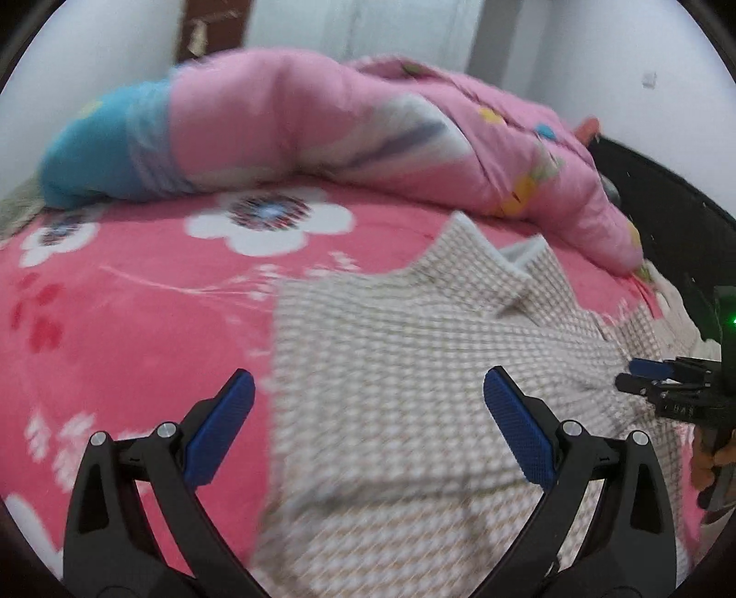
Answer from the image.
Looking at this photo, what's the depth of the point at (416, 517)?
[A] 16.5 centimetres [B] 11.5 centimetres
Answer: B
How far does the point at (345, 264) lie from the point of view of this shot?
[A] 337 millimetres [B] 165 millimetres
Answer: A
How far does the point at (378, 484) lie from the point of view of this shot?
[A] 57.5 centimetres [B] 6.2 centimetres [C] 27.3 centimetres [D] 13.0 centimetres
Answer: D
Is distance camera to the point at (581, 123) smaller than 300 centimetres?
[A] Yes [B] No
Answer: A
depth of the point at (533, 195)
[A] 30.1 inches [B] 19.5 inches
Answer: B
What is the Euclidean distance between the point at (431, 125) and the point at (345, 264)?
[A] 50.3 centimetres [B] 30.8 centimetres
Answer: B
